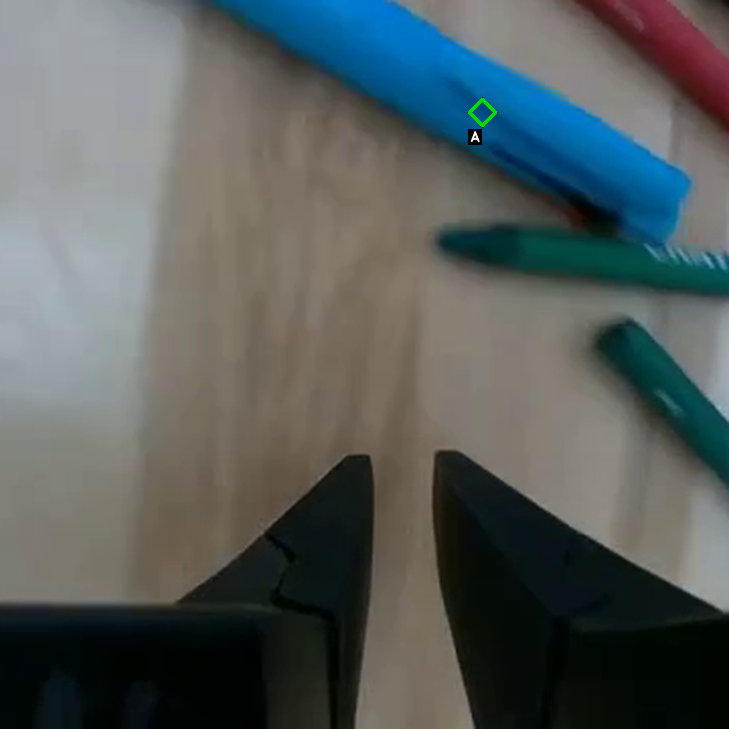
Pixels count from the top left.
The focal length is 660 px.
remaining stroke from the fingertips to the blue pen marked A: 0.017 metres.
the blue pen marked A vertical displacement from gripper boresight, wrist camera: Up by 0.059 metres.
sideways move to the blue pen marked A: Right by 0.012 metres.
